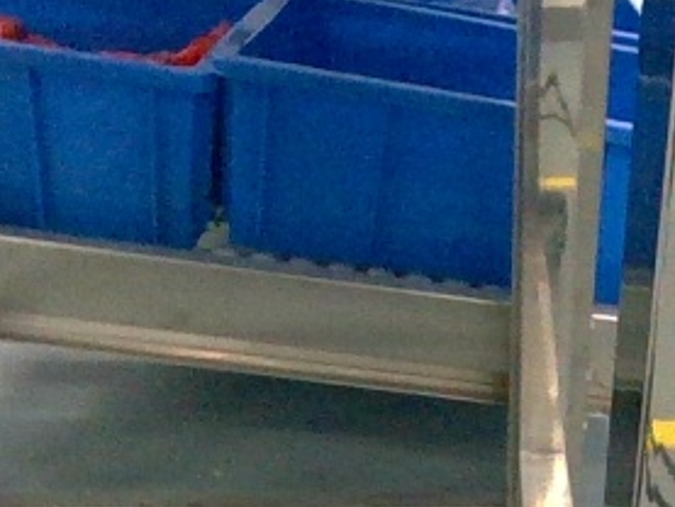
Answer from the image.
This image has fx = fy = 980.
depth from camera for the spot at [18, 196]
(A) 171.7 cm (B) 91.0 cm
B
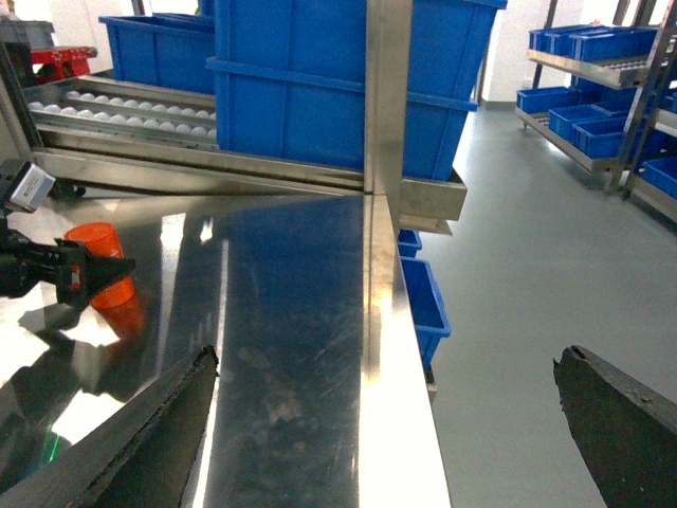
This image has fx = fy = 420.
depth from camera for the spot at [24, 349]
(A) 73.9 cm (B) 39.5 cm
B
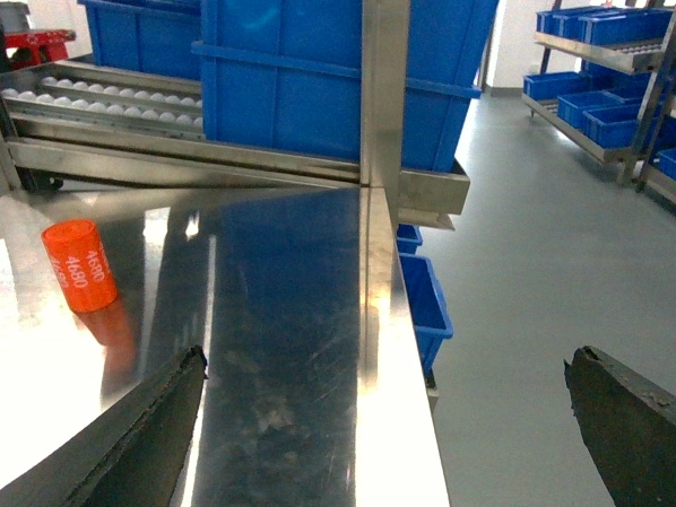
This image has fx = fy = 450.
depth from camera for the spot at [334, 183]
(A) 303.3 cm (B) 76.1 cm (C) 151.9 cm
B
